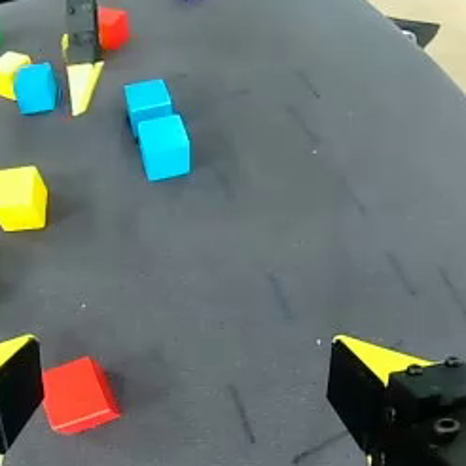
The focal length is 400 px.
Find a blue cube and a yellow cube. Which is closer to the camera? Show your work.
Blue cube: at (163, 141), depth ≈ 25.7 cm
Yellow cube: at (17, 196), depth ≈ 23.1 cm
Depths: 23.1 < 25.7
Closer to the camera: yellow cube
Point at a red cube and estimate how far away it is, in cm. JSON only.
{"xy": [80, 404], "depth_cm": 16.3}
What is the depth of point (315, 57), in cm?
36.8
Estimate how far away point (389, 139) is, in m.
0.306
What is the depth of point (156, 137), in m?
0.259
